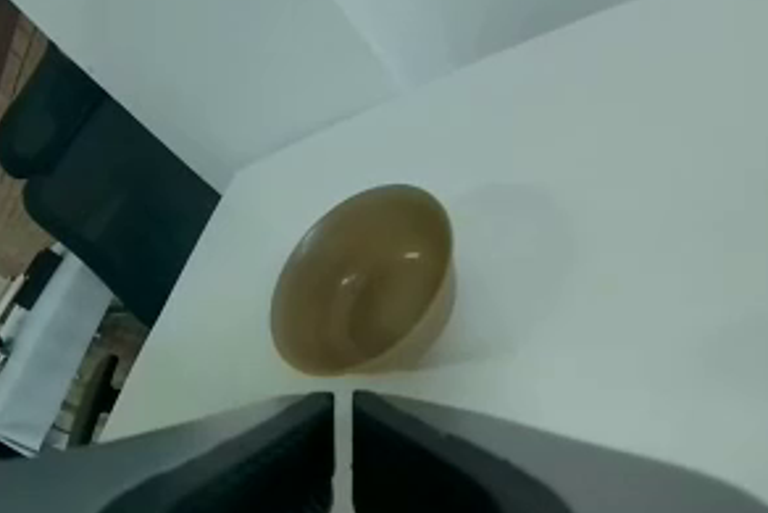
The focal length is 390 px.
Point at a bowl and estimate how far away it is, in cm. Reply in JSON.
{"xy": [364, 282], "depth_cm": 24.9}
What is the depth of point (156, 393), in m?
0.342
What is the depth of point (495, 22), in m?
0.485
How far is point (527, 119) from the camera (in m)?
0.271
